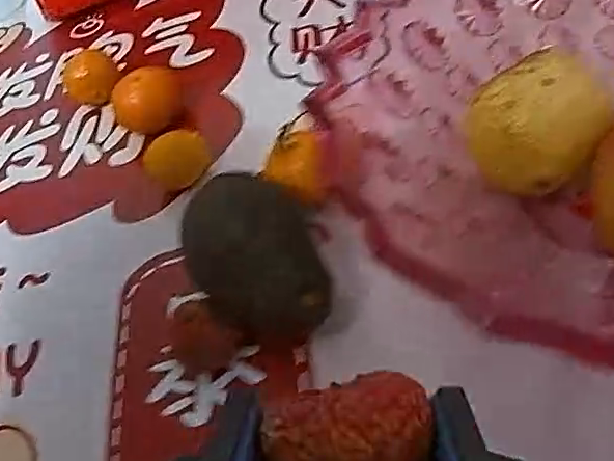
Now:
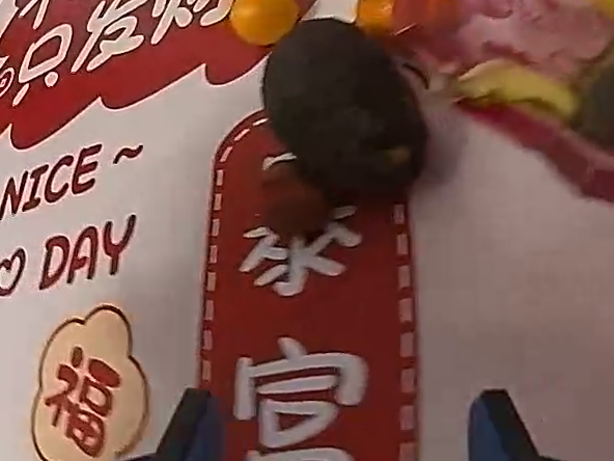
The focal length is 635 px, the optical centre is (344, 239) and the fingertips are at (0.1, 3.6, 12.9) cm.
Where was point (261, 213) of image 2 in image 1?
[168, 348]
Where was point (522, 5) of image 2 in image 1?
[420, 171]
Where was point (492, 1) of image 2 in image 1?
[393, 166]
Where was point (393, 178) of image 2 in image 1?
[303, 320]
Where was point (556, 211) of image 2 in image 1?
[451, 350]
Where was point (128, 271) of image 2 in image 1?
[31, 394]
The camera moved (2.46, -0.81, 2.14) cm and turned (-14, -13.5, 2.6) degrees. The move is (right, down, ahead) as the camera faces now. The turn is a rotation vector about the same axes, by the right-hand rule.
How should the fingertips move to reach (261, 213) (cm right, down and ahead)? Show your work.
In image 1: (168, 348)
Lens distortion: too large to triangulate
Depth: about 28.1 cm
Right of the camera = (x - centre x) * depth / focal length = (261 - 344) * 28.1 / 635 = -3.7 cm
Down from the camera = (y - centre y) * depth / focal length = (213 - 239) * 28.1 / 635 = -1.2 cm
Offset = (right, down, depth) - fingertips = (-3.7, -1.2, 28.1) - (0.1, 3.6, 12.9) = (-3.8, -4.8, 15.2) cm
Is that point where the fingertips would close? no
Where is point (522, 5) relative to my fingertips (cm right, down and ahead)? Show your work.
In image 1: (420, 171)
Lens distortion: too large to triangulate
Depth: about 23.1 cm
Right of the camera: about 7.0 cm
Down from the camera: about -9.2 cm
Offset = (right, down, depth) - fingertips = (7.0, -9.2, 23.1) - (0.1, 3.6, 12.9) = (6.9, -12.8, 10.2) cm
Is that point where the fingertips would close? no
